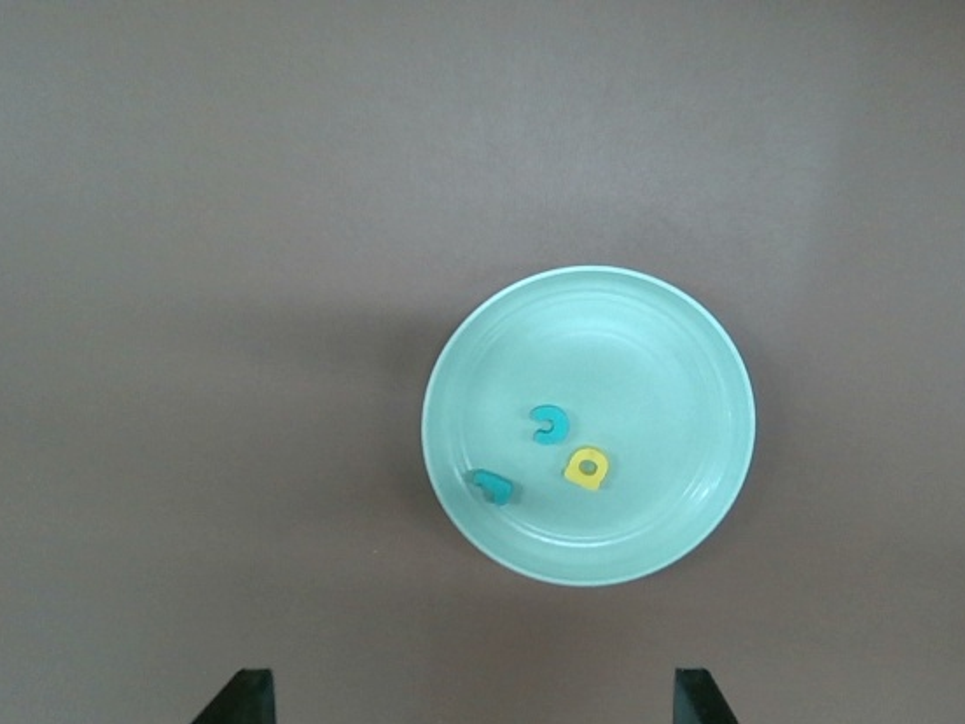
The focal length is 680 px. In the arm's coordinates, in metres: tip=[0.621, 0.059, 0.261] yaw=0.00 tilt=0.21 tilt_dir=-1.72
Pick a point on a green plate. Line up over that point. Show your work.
Green plate: pixel (605, 345)
Going straight down, the gripper lands at: (514, 404)
Gap right in the picture ≈ 0.056 m
Gap up in the picture ≈ 0.035 m
Picture right, in the arm's axes = (cos(yaw), sin(yaw)) = (cos(0.00), sin(0.00)) = (1.000, 0.000)
Picture up, in the arm's axes = (-sin(yaw), cos(yaw)) = (0.000, 1.000)
Move = gap right × picture right + gap up × picture up = 0.056 × (1.000, 0.000) + 0.035 × (0.000, 1.000) = (0.056, 0.035) m
New position = tip + move = (0.621, 0.059) + (0.056, 0.035) = (0.677, 0.094) m
Length of the move = √(0.056² + 0.035²) = 0.066 m
Lined up already (within 0.02 m)? 0.066 ≥ 0.02, so no
